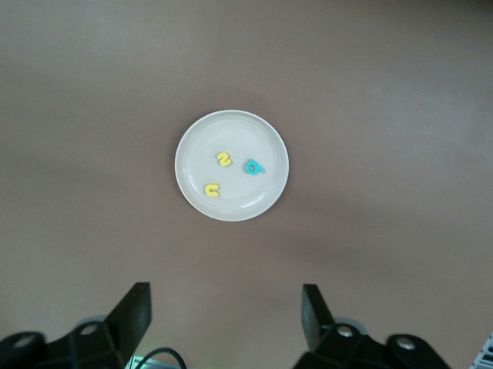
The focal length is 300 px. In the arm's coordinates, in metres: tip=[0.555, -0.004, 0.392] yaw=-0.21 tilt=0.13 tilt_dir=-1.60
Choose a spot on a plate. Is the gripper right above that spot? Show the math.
Plate: pixel (232, 161)
Spot straight below the gripper: (235, 167)
Gap right in the picture ≈ -0.005 m
Gap up in the picture ≈ 0.012 m
Picture right, in the arm's axes = (cos(yaw), sin(yaw)) = (cos(-0.21), sin(-0.21)) = (0.978, -0.208)
Picture up, in the arm's axes = (-sin(yaw), cos(yaw)) = (0.208, 0.978)
Move = gap right · picture right + gap up · picture up = -0.005 · (0.978, -0.208) + 0.012 · (0.208, 0.978) = (-0.002, 0.013) m
Target = tip + move = (0.555, -0.004) + (-0.002, 0.013) = (0.553, 0.009) m
Distance to move = √((-0.002)² + 0.013²) = 0.013 m
Lined up (within 0.02 m)? 0.013 < 0.02, so yes
